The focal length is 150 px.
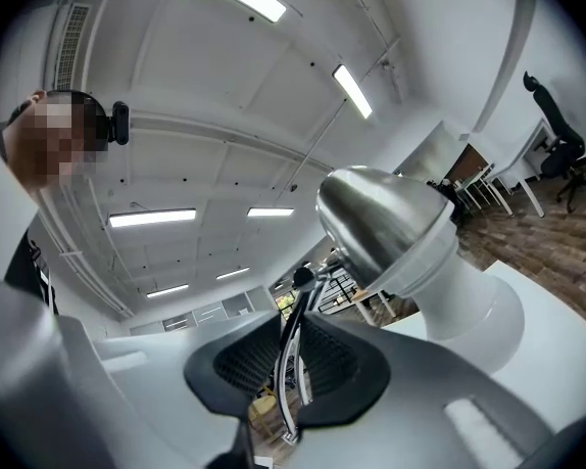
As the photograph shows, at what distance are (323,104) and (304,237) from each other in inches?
141.45

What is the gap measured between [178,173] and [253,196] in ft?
5.918

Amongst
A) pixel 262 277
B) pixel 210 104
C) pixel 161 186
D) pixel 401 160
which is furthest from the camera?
pixel 262 277

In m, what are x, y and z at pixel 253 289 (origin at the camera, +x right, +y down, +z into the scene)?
(-1.585, 2.229, 5.887)

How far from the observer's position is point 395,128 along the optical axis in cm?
268.3

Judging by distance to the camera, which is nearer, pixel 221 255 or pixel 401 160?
pixel 401 160

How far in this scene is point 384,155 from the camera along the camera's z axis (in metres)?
3.009

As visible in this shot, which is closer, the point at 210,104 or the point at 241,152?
the point at 210,104

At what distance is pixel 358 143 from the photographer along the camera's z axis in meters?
3.338

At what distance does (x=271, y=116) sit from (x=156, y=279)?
5.913 metres

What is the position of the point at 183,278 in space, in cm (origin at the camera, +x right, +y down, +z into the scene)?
(-409.8, 164.0, 489.6)

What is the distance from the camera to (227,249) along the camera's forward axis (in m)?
5.171

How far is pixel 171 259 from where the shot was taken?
12.512ft

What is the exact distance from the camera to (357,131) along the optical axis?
310.5 centimetres

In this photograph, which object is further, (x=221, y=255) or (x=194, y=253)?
(x=221, y=255)

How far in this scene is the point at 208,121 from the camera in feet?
5.395

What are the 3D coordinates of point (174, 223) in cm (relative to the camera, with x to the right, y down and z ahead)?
(-266.4, -25.6, 292.9)

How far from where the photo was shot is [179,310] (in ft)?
13.513

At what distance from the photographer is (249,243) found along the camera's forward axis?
558.1 cm

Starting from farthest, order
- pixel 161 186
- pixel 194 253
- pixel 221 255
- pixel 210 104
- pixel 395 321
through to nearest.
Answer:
pixel 221 255
pixel 194 253
pixel 161 186
pixel 395 321
pixel 210 104

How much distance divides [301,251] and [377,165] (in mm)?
3350

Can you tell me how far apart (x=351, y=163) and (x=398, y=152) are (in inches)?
45.78

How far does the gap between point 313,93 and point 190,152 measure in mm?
2182
